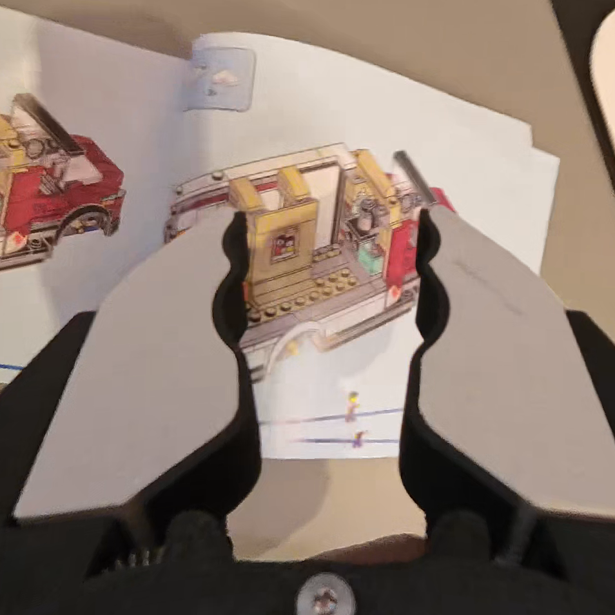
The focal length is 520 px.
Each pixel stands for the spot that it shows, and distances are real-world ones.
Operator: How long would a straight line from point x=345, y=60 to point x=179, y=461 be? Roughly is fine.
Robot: 137 mm
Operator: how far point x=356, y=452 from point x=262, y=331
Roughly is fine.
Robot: 62 mm
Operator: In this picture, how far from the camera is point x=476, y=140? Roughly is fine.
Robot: 195 mm
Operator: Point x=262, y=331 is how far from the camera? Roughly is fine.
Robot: 168 mm
